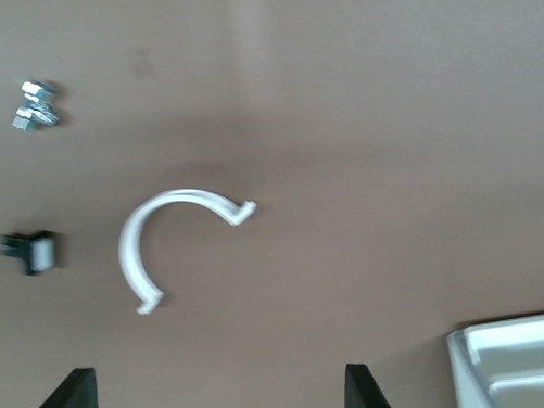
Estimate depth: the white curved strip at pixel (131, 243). 502 mm
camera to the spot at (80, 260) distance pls 527 mm
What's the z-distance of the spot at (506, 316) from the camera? 505 mm
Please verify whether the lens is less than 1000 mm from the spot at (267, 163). Yes
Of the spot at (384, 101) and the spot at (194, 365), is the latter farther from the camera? Yes
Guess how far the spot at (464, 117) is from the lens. 440 mm
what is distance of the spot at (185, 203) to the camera 492 mm
